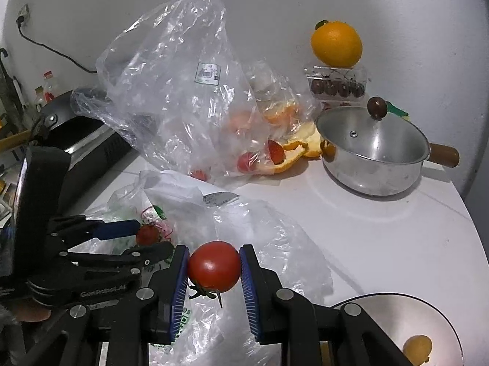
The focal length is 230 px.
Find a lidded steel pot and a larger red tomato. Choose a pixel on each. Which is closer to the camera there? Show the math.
Lidded steel pot: at (371, 150), depth: about 26.7 cm
Larger red tomato: at (214, 265), depth: about 10.4 cm
Compare the depths: 10.4 < 26.7
Closer: larger red tomato
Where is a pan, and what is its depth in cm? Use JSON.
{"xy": [65, 108], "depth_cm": 41.6}
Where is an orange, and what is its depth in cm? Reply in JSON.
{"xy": [336, 43], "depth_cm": 27.6}
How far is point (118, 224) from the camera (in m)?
0.232
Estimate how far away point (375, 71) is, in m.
0.363
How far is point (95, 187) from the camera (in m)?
0.393
